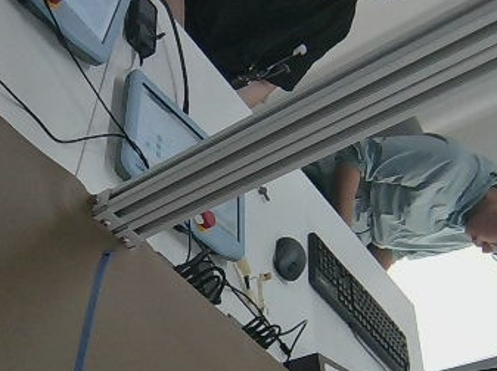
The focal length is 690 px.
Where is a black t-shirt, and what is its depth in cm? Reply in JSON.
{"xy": [252, 15], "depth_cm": 171.0}
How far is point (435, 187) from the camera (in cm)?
190.5
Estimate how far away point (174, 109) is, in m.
1.129
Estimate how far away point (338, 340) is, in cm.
140.9
